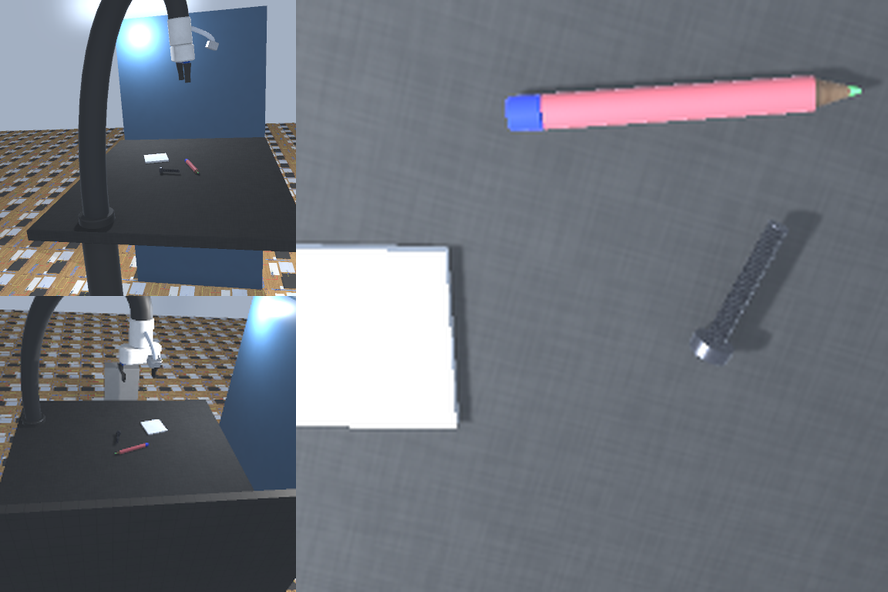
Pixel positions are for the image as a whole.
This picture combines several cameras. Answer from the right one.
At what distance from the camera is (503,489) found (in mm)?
461

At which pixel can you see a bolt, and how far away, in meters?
(739, 299), 0.401 meters

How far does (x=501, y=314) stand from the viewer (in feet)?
1.39

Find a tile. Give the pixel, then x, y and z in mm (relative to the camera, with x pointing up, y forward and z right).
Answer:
[353,333], at (-16, 425, -104)

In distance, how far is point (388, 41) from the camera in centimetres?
38.0

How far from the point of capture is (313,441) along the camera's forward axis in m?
0.46

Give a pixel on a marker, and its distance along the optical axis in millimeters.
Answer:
(672, 102), 369 millimeters

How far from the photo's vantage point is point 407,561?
1.577 feet

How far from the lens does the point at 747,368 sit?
0.43 meters

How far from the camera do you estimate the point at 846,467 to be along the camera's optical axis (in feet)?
1.46
